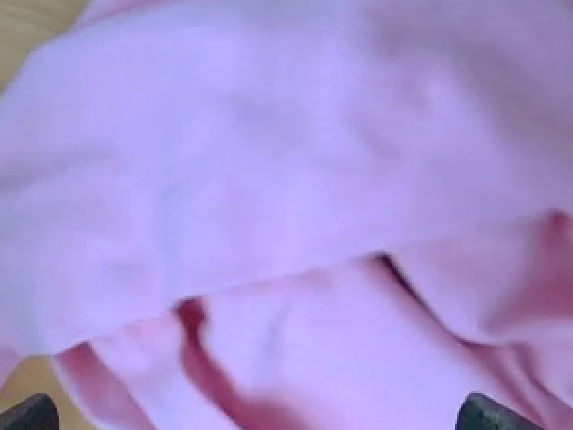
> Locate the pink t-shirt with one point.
(312, 140)
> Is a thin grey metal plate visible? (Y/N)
N
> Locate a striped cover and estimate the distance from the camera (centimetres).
Can't see any striped cover
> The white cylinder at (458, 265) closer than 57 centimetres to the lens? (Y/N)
White cylinder not visible
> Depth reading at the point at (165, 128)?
27.7 centimetres
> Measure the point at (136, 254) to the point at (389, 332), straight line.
10.7 centimetres
